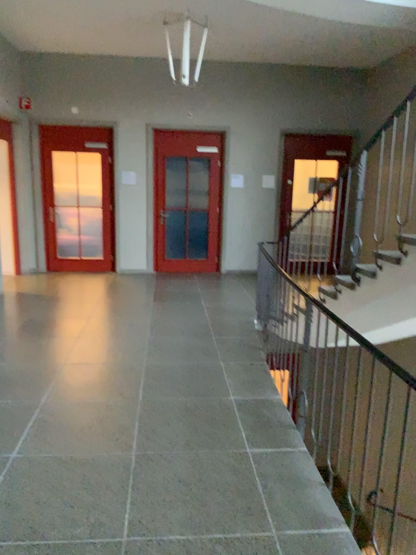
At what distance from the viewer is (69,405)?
3199 mm

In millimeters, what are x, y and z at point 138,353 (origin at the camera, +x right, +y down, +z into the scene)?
(-616, 737, 4141)

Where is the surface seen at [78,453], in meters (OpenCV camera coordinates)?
(-0.75, 1.05, 2.66)

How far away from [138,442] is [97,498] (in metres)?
0.53

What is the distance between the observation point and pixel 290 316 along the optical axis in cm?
323

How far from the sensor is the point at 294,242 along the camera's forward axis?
4.73 metres

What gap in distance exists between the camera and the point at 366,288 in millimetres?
3664

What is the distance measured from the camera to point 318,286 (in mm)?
4020

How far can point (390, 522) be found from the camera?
179 centimetres

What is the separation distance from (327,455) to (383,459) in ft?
1.95

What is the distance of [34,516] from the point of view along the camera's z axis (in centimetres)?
216

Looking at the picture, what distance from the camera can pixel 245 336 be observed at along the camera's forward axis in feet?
15.3

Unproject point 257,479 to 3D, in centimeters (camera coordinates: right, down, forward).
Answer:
(27, 112, 248)

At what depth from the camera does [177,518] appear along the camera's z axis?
2.18 meters

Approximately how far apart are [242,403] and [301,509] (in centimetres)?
110

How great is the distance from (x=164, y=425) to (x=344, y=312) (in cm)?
184

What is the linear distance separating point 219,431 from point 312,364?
0.75m

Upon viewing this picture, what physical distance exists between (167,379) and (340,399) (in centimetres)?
168
